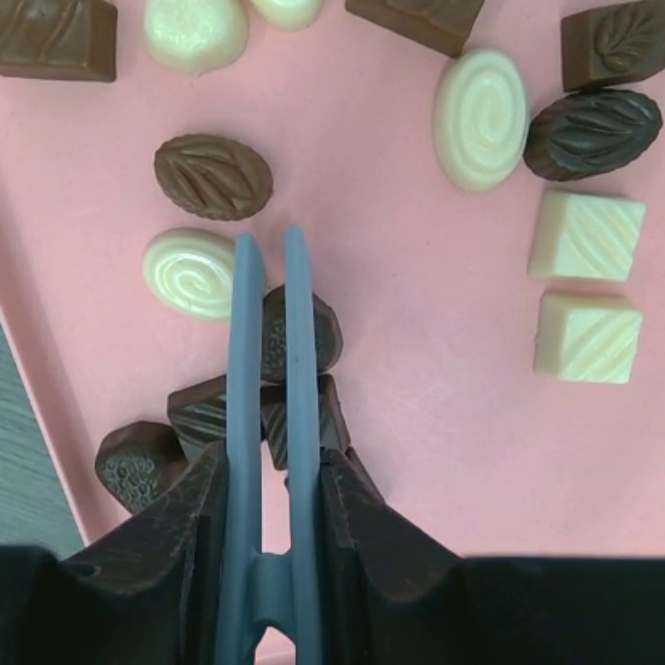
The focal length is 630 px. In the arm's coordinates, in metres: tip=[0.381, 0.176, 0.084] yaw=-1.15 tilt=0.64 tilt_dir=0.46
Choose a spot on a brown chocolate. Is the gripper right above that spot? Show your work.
Brown chocolate: pixel (28, 39)
Going straight down, the gripper lands at: (278, 460)
Error right in the image ~ -0.071 m
Error up in the image ~ 0.104 m
Image right, in the arm's axes = (cos(yaw), sin(yaw)) = (cos(-1.15), sin(-1.15)) = (0.408, -0.913)
Image up, in the arm's axes = (-sin(yaw), cos(yaw)) = (0.913, 0.408)
Move = error right * image right + error up * image up = -0.071 * (0.408, -0.913) + 0.104 * (0.913, 0.408) = (0.066, 0.107) m
New position = tip + move = (0.381, 0.176) + (0.066, 0.107) = (0.447, 0.283) m
Distance to move = sqrt(0.066**2 + 0.107**2) = 0.126 m
Lined up (within 0.02 m)? 0.126 >= 0.02, so no
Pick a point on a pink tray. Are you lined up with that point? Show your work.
Pink tray: pixel (503, 458)
Going straight down, the gripper lands at: (278, 460)
Error right in the image ~ 0.075 m
Error up in the image ~ -0.021 m
Image right, in the arm's axes = (cos(yaw), sin(yaw)) = (cos(-1.15), sin(-1.15)) = (0.408, -0.913)
Image up, in the arm's axes = (-sin(yaw), cos(yaw)) = (0.913, 0.408)
Move = error right * image right + error up * image up = 0.075 * (0.408, -0.913) + (-0.021) * (0.913, 0.408) = (0.011, -0.077) m
New position = tip + move = (0.381, 0.176) + (0.011, -0.077) = (0.392, 0.099) m
Distance to move = sqrt(0.011**2 + (-0.077)**2) = 0.078 m
Lined up (within 0.02 m)? 0.078 >= 0.02, so no
